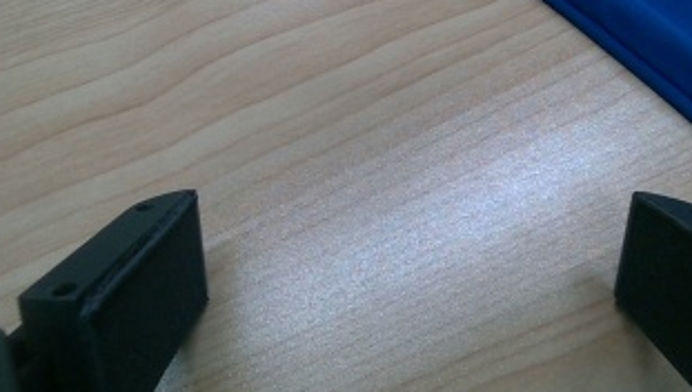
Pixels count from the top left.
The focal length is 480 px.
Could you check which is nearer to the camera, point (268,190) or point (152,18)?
Point (268,190).
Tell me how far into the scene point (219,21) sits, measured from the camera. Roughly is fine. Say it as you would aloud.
One hundred thirty-eight millimetres.
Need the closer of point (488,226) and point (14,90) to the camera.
Point (488,226).
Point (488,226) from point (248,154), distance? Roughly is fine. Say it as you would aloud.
Fifty-nine millimetres.
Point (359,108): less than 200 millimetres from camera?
Yes.
